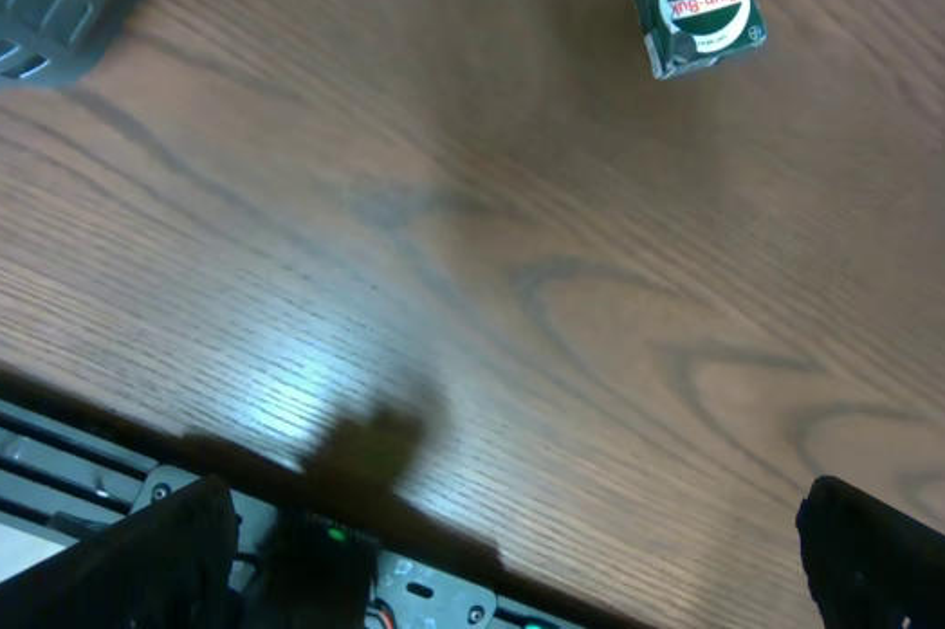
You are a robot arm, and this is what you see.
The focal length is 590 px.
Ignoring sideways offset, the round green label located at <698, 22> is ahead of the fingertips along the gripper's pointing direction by 29 cm.
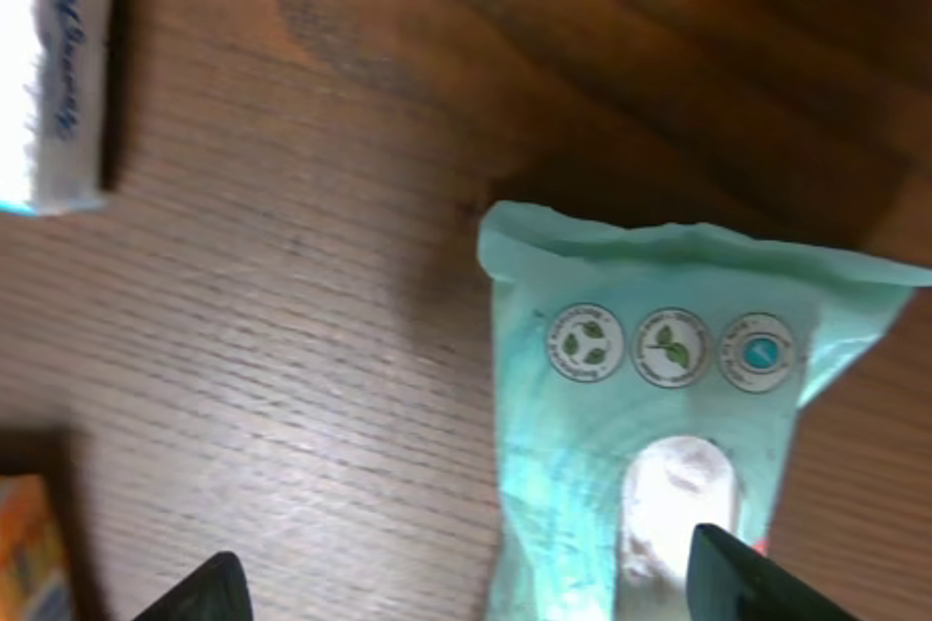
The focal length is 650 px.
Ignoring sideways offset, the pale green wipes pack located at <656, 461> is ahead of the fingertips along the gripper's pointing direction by 3 cm.
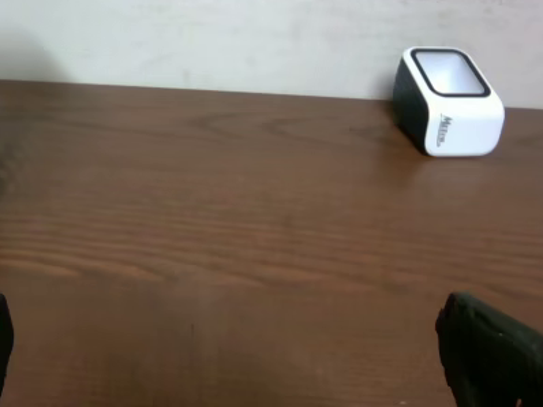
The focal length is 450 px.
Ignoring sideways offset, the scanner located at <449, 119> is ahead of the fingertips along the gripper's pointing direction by 36 cm.
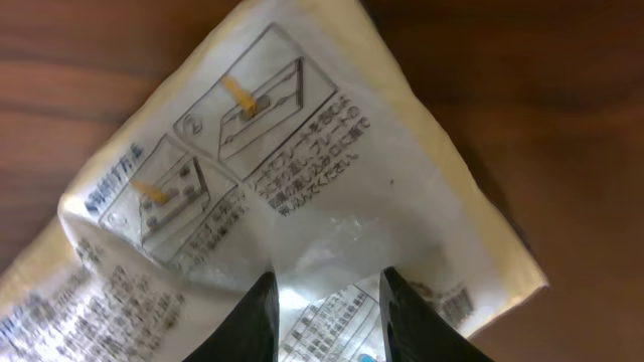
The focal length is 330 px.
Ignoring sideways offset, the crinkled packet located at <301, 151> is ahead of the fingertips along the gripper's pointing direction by 2 cm.
